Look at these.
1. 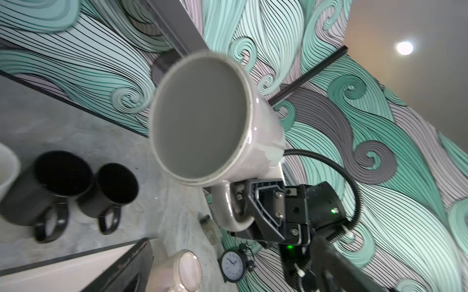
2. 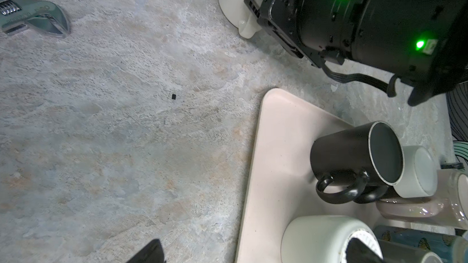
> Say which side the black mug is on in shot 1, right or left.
Left
